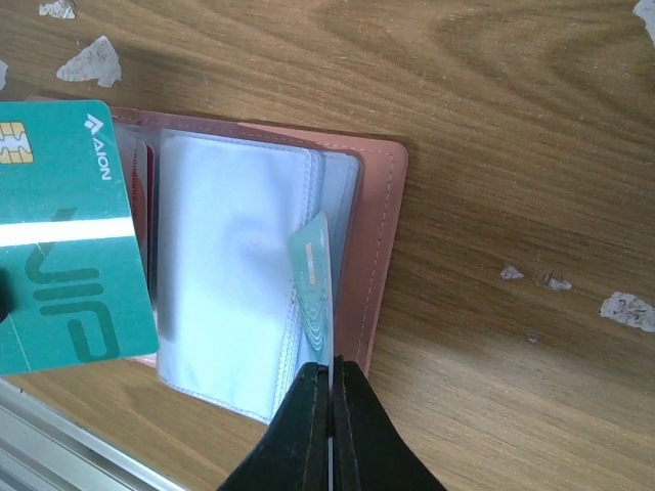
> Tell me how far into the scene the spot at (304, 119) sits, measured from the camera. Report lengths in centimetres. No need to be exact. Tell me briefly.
The depth of the spot at (304, 119) is 13 cm.
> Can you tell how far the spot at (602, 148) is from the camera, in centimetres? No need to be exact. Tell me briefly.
The spot at (602, 148) is at a depth of 10 cm.
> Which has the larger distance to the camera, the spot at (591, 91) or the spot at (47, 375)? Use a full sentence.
Depth comparison of the spot at (591, 91) and the spot at (47, 375): the farther is the spot at (47, 375).
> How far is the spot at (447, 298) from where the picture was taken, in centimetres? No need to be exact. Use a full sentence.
The spot at (447, 298) has a depth from the camera of 12 cm.
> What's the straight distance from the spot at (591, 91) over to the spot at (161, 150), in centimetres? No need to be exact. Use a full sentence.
The actual distance between the spot at (591, 91) and the spot at (161, 150) is close to 13 cm.
